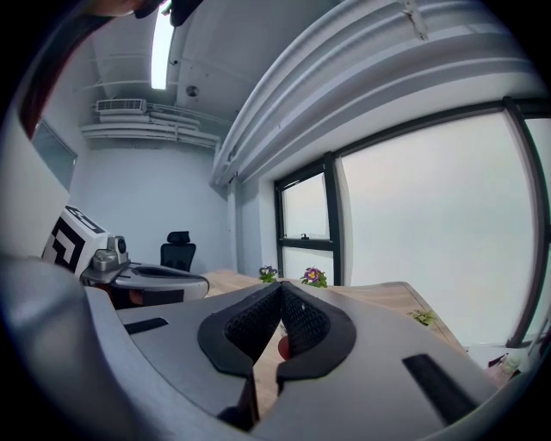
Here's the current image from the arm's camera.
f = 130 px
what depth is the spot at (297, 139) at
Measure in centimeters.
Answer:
That's 113 cm.
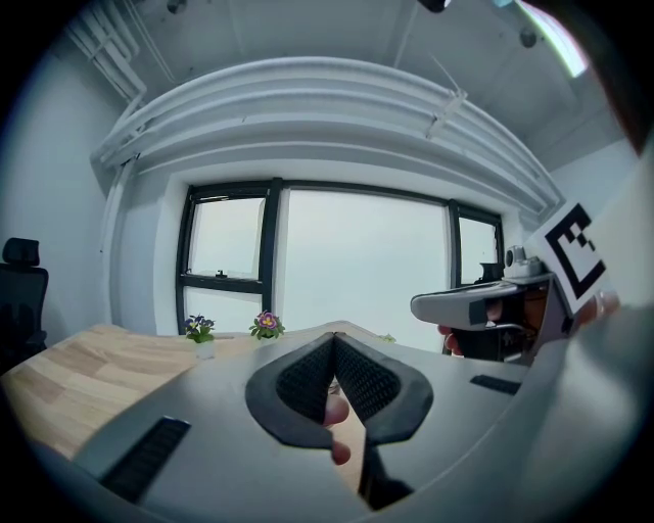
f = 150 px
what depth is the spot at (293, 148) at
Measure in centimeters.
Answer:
That's 93 cm.
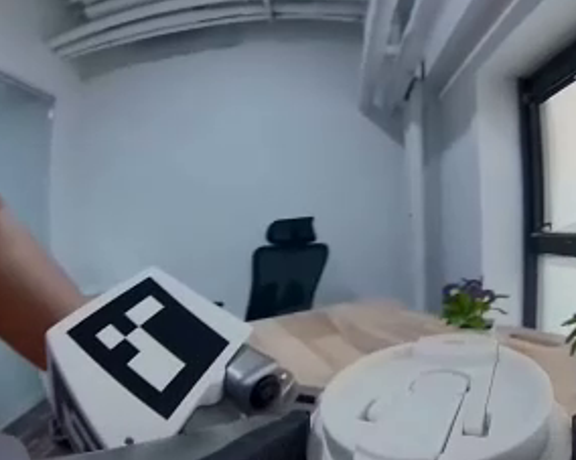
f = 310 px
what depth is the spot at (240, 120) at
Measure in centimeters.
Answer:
That's 269 cm.
